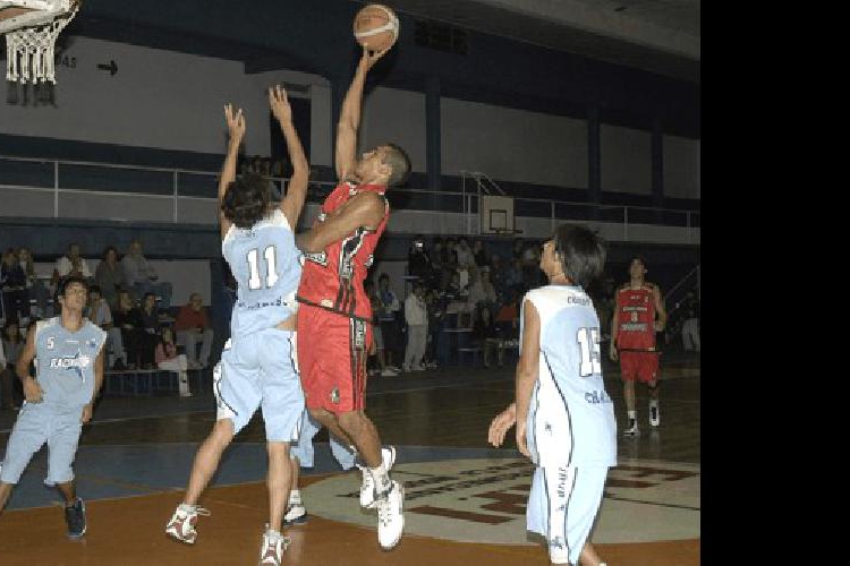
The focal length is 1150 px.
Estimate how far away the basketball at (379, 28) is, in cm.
633.2
